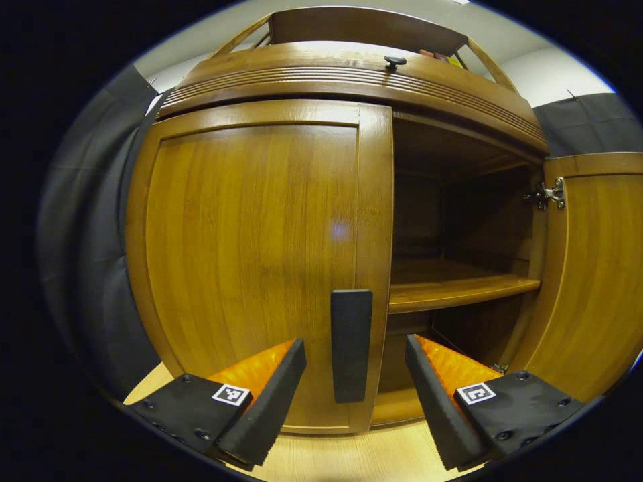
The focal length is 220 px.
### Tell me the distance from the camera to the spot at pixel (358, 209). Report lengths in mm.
175 mm

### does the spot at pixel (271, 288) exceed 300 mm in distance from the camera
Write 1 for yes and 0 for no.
0

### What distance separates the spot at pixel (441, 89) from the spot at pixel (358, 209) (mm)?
194 mm

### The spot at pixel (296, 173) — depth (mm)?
171 mm

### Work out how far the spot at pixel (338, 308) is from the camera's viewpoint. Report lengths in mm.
176 mm

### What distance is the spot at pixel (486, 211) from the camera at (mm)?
327 mm

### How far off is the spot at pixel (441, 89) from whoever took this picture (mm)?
153 mm

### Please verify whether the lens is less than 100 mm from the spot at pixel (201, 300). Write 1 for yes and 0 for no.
0

